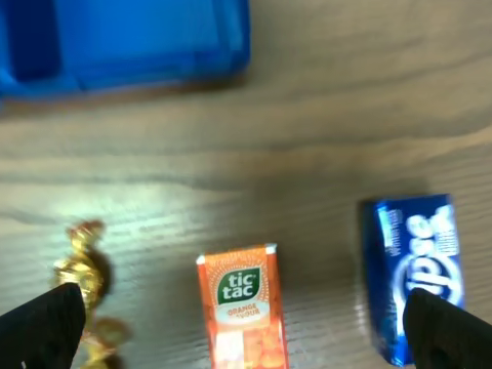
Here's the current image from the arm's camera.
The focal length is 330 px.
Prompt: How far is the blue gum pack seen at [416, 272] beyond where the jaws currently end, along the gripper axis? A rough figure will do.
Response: Approximately 5 centimetres

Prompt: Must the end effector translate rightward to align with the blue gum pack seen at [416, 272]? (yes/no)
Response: Yes

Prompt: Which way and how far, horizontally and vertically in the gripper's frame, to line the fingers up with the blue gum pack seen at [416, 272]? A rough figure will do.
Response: Right: 8 centimetres and down: 3 centimetres

